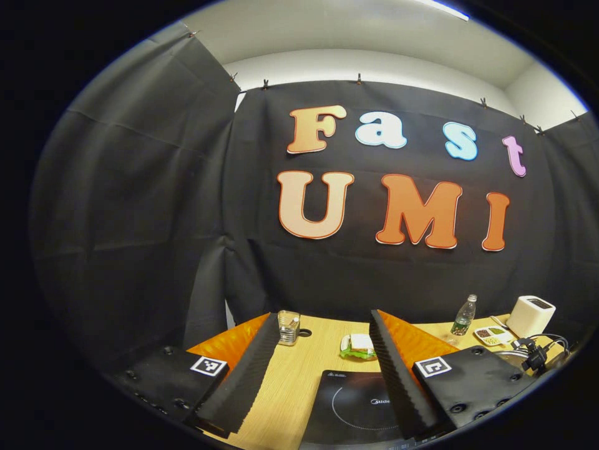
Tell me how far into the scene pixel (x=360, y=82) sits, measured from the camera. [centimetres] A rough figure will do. 73
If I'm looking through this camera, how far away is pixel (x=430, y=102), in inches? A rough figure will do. 25
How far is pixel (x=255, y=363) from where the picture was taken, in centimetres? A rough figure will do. 8
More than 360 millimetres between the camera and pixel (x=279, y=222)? Yes.
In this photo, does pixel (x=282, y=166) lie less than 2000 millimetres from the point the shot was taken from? Yes.
